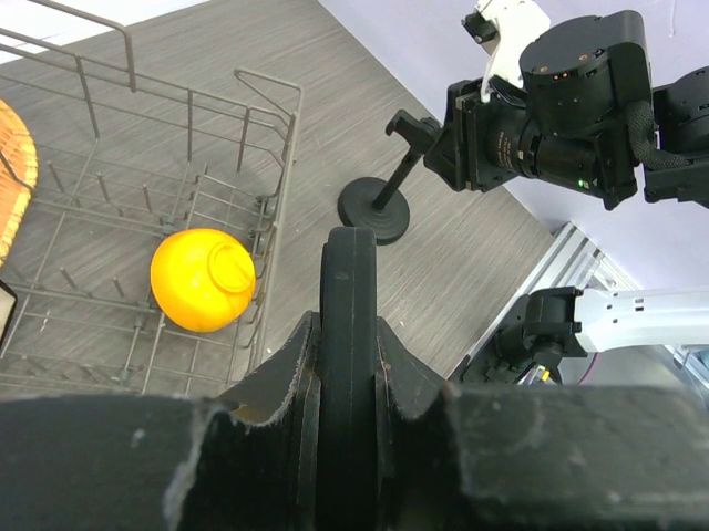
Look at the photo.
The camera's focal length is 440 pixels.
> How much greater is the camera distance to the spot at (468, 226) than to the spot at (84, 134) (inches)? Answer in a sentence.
Measured from the camera, the spot at (468, 226) sits behind the spot at (84, 134) by 6.4 inches.
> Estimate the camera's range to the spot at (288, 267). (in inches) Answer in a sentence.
The picture puts the spot at (288, 267) at a depth of 22.7 inches.
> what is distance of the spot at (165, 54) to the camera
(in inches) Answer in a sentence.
From the lens, the spot at (165, 54) is about 25.5 inches away.
